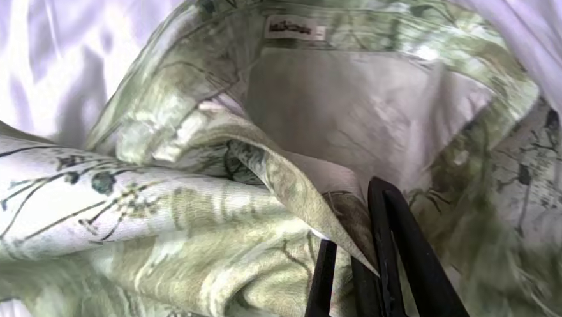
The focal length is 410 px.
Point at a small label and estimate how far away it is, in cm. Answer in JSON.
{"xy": [286, 26], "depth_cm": 28.0}
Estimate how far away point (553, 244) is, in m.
0.332
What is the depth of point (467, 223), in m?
0.304
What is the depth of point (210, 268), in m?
0.174
